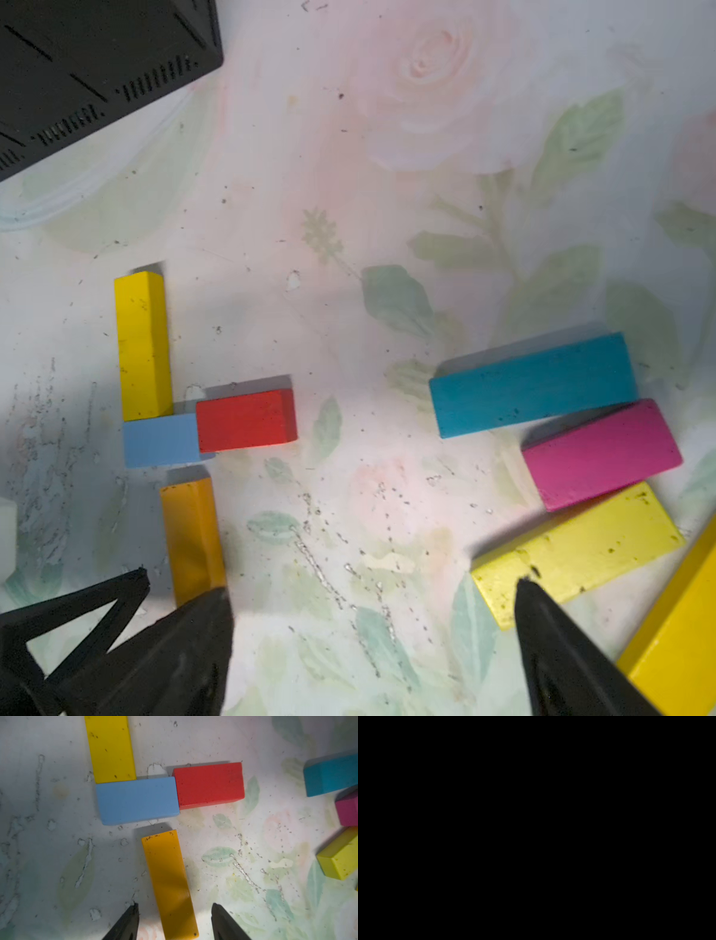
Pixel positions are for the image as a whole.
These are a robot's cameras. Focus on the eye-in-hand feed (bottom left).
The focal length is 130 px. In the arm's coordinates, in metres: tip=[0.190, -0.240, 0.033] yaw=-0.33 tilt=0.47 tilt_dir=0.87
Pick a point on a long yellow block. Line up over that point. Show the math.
Long yellow block: at (110, 749)
Going straight down, the gripper lands at: (175, 903)
Gap right in the picture ≈ -0.047 m
Gap up in the picture ≈ 0.107 m
Picture right, in the arm's axes = (cos(yaw), sin(yaw)) = (cos(-0.33), sin(-0.33)) = (0.946, -0.324)
Picture up, in the arm's axes = (-sin(yaw), cos(yaw)) = (0.324, 0.946)
Move = gap right · picture right + gap up · picture up = -0.047 · (0.946, -0.324) + 0.107 · (0.324, 0.946) = (-0.010, 0.116) m
Goal = tip + move = (0.190, -0.240) + (-0.010, 0.116) = (0.180, -0.124) m
Distance to move = √((-0.010)² + 0.116²) = 0.116 m
Lined up already (within 0.02 m)? 0.116 ≥ 0.02, so no
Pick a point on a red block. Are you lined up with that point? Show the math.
Red block: at (210, 784)
Going straight down, the gripper lands at: (175, 903)
Gap right in the picture ≈ 0.028 m
Gap up in the picture ≈ 0.087 m
Picture right, in the arm's axes = (cos(yaw), sin(yaw)) = (cos(-0.33), sin(-0.33)) = (0.946, -0.324)
Picture up, in the arm's axes = (-sin(yaw), cos(yaw)) = (0.324, 0.946)
Move = gap right · picture right + gap up · picture up = 0.028 · (0.946, -0.324) + 0.087 · (0.324, 0.946) = (0.055, 0.073) m
Goal = tip + move = (0.190, -0.240) + (0.055, 0.073) = (0.245, -0.167) m
Distance to move = √(0.055² + 0.073²) = 0.091 m
Lined up (within 0.02 m)? 0.091 ≥ 0.02, so no
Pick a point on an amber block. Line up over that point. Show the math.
Amber block: at (168, 880)
Going straight down, the gripper lands at: (175, 903)
Gap right in the picture ≈ -0.006 m
Gap up in the picture ≈ 0.017 m
Picture right, in the arm's axes = (cos(yaw), sin(yaw)) = (cos(-0.33), sin(-0.33)) = (0.946, -0.324)
Picture up, in the arm's axes = (-sin(yaw), cos(yaw)) = (0.324, 0.946)
Move = gap right · picture right + gap up · picture up = -0.006 · (0.946, -0.324) + 0.017 · (0.324, 0.946) = (0.000, 0.018) m
Goal = tip + move = (0.190, -0.240) + (0.000, 0.018) = (0.190, -0.222) m
Distance to move = √(0.000² + 0.018²) = 0.018 m
Lined up already (within 0.02 m)? 0.018 < 0.02, so yes
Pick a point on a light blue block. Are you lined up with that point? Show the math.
Light blue block: at (137, 800)
Going straight down, the gripper lands at: (175, 903)
Gap right in the picture ≈ -0.028 m
Gap up in the picture ≈ 0.074 m
Picture right, in the arm's axes = (cos(yaw), sin(yaw)) = (cos(-0.33), sin(-0.33)) = (0.946, -0.324)
Picture up, in the arm's axes = (-sin(yaw), cos(yaw)) = (0.324, 0.946)
Move = gap right · picture right + gap up · picture up = -0.028 · (0.946, -0.324) + 0.074 · (0.324, 0.946) = (-0.003, 0.079) m
Goal = tip + move = (0.190, -0.240) + (-0.003, 0.079) = (0.187, -0.161) m
Distance to move = √((-0.003)² + 0.079²) = 0.079 m
Lined up (within 0.02 m)? 0.079 ≥ 0.02, so no
